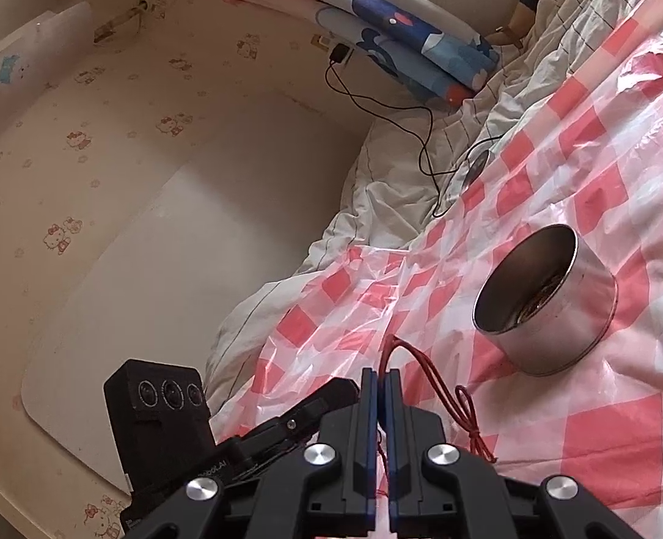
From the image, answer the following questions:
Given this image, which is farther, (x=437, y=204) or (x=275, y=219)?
(x=275, y=219)

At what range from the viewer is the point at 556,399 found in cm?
18.2

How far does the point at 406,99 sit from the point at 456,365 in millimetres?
883

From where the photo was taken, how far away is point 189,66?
129.0 cm

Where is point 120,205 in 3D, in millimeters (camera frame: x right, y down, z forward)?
(-623, -193, 969)

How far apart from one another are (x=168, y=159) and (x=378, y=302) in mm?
856

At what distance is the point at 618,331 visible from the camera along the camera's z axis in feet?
0.549

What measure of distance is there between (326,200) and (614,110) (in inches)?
38.22

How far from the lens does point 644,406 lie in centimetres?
11.9

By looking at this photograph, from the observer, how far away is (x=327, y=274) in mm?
683

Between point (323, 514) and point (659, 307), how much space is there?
19.0 centimetres

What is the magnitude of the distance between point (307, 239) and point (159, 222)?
439mm

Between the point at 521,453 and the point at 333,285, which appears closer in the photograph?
the point at 521,453

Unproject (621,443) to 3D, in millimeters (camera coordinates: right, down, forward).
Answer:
(130, 79, 119)

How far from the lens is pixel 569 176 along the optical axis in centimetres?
30.1

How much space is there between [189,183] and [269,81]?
0.553m

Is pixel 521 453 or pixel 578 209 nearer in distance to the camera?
pixel 521 453

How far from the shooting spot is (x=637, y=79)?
236 millimetres

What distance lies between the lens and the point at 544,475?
15.1 cm

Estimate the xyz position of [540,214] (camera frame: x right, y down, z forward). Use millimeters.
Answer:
(201, -57, 323)

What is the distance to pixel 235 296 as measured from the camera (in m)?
0.972

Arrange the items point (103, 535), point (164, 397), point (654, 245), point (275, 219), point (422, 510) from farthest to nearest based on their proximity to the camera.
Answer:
point (275, 219)
point (103, 535)
point (164, 397)
point (654, 245)
point (422, 510)

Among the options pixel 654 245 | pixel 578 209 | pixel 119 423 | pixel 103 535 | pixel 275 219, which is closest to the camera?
pixel 654 245
